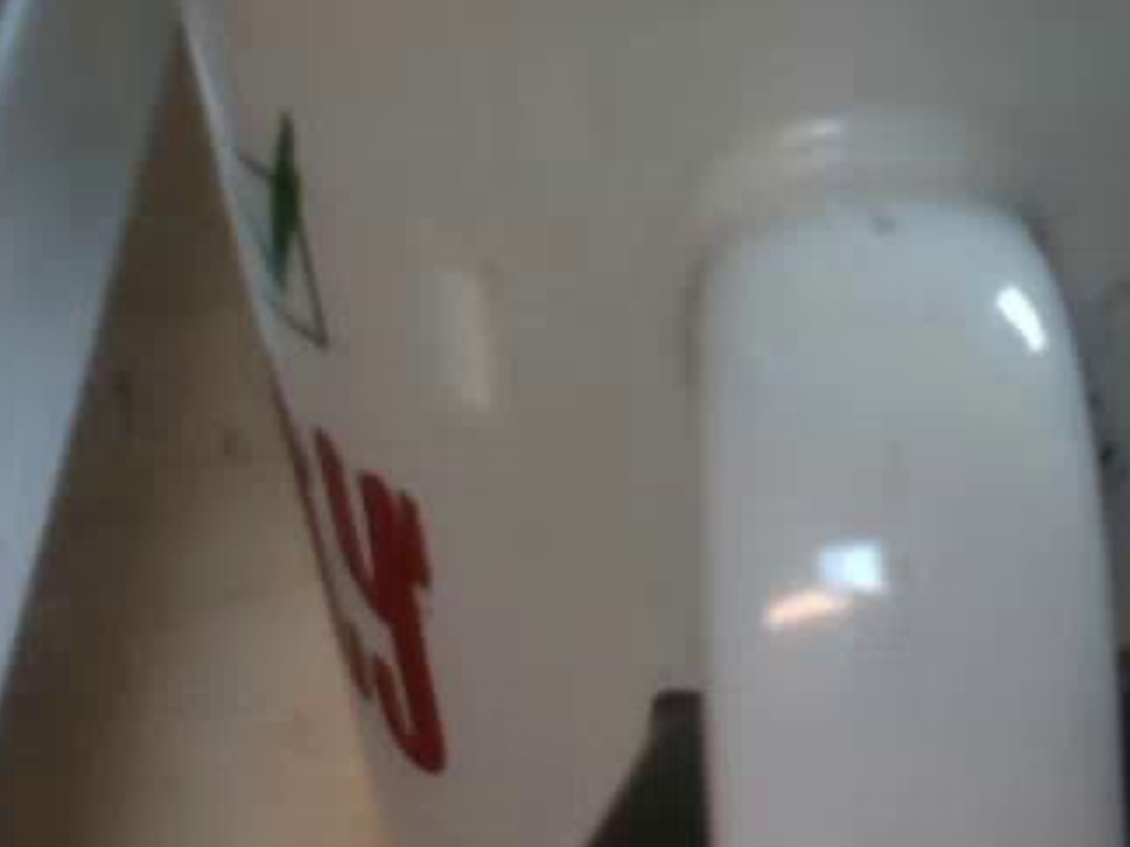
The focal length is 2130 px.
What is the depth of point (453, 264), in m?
0.120
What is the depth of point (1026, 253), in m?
0.103
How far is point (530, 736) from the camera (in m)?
0.138
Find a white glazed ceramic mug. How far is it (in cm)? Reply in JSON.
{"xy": [820, 64], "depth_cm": 10.9}
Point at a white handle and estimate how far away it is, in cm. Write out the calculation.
Pixel: (911, 687)
Edge pixels: (706, 690), (1112, 683)
Size in pixels = √((1112 - 706)² + (690 - 683)²) = 406 px
Physical size ≈ 1.7 cm
Distance = focal length · physical size / size in pixels = 2130 · 1.7 / 406 = 8.9 cm
